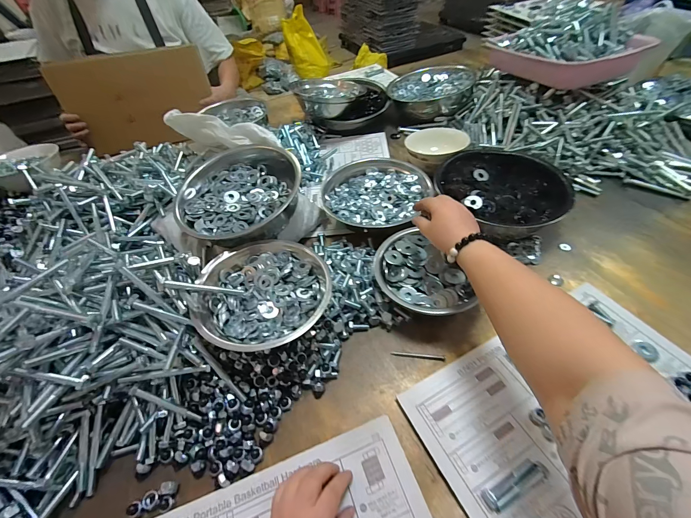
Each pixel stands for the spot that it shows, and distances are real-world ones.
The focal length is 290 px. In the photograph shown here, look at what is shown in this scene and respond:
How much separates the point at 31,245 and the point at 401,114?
0.926 metres

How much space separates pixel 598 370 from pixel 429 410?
21.6cm

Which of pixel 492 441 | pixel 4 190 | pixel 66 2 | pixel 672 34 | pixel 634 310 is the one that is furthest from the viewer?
pixel 66 2

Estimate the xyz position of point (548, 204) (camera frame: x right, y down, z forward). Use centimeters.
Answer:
(38.7, -10.4, 56.2)

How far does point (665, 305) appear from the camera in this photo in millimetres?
467

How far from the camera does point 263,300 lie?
0.421 m

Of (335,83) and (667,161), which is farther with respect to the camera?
(335,83)

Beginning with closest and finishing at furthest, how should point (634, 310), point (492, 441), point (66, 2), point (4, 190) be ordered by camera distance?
point (492, 441)
point (634, 310)
point (4, 190)
point (66, 2)

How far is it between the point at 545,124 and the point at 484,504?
2.439 feet

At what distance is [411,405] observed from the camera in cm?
38.7

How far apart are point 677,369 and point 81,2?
5.138 feet

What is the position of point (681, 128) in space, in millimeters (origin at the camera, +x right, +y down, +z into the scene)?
(773, -300, 677)

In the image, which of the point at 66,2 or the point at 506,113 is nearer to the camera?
the point at 506,113

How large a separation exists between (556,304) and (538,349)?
0.045 m

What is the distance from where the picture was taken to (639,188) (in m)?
0.644

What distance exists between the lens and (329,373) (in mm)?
418

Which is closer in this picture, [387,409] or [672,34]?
[387,409]

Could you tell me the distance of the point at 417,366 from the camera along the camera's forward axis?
428 millimetres

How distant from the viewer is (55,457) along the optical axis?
1.157 feet

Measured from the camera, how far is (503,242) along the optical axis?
558mm

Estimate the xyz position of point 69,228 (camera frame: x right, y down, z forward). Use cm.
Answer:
(-52.1, -5.7, 55.6)

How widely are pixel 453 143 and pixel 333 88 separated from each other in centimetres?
42.7

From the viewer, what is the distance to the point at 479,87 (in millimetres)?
821
